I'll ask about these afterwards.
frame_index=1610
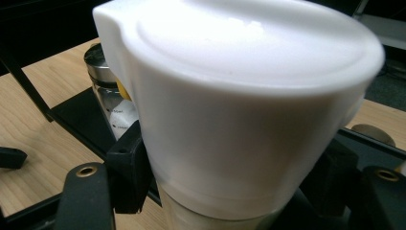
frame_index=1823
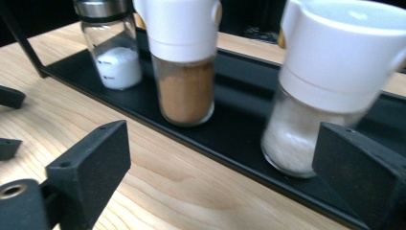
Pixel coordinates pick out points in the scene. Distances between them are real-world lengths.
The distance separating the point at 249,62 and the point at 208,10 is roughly 0.178m.
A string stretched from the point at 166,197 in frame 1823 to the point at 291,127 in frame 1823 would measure 0.111m.
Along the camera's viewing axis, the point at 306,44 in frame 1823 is 0.107m out.
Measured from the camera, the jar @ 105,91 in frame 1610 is 0.165m away.
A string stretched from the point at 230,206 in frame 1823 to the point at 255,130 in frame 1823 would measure 0.082m.
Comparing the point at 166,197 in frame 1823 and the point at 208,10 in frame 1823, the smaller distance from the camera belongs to the point at 208,10 in frame 1823.
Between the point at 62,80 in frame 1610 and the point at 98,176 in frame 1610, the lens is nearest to the point at 98,176 in frame 1610.
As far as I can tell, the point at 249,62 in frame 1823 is 0.311m from the camera.
